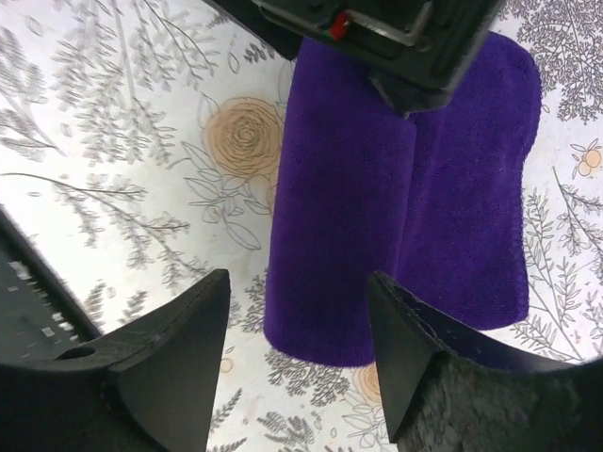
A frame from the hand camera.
The front-to-back separation from the surface at [449, 326] back to the surface at [234, 128] is 108 mm.
Relative to the camera, the surface at [444, 152] sits at a depth of 200 mm.
The 3D distance between the surface at [449, 326] and the surface at [410, 31] comes to 68 mm.
The surface at [410, 31] sits 94 mm from the camera.
Behind the surface at [109, 349], at a greater camera distance, sits the surface at [475, 298], by 131 mm.
The surface at [120, 124] sits 193 mm from the camera.
The surface at [234, 128] and the surface at [120, 124] sit about 54 mm from each other.
